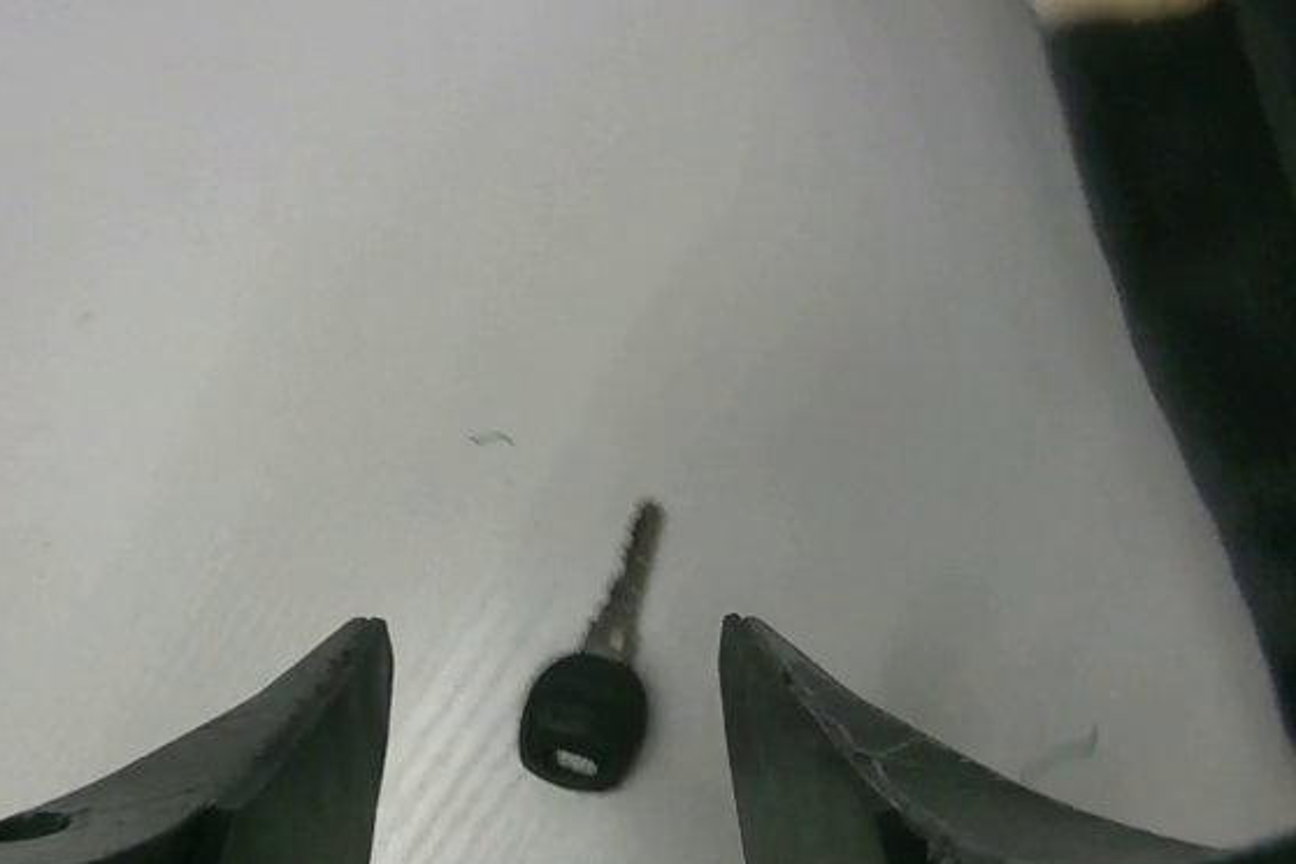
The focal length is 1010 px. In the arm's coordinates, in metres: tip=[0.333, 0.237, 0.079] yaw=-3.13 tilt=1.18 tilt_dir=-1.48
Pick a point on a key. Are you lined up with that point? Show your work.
Key: at (591, 702)
Where the gripper would land if it went straight down: (617, 690)
Offset right in the image ~ -0.005 m
Offset up in the image ~ -0.002 m
Image right, in the arm's axes = (cos(yaw), sin(yaw)) = (cos(-3.13), sin(-3.13)) = (-1.000, -0.012)
Image up, in the arm's axes = (-sin(yaw), cos(yaw)) = (0.012, -1.000)
Move = offset right * image right + offset up * image up = -0.005 * (-1.000, -0.012) + (-0.002) * (0.012, -1.000) = (0.005, 0.002) m
Target = tip + move = (0.333, 0.237) + (0.005, 0.002) = (0.338, 0.239) m
Distance to move = sqrt(0.005**2 + 0.002**2) = 0.005 m
Lined up (within 0.02 m)? 0.005 < 0.02, so yes
